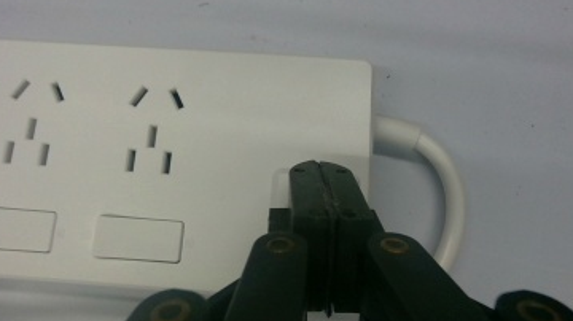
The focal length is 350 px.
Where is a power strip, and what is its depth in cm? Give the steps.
Location: (128, 148)
Opposite edges: (150, 288), (163, 50)
Size in the image = sqrt((163 - 150)^2 + (288 - 50)^2) = 238 px
Actual size ≈ 8.3 cm
Distance = focal length * actual size / size in the image = 350 * 8.3 / 238 = 12.2 cm
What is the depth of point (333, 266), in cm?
7.9
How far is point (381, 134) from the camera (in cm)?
13.2
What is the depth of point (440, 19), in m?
0.151
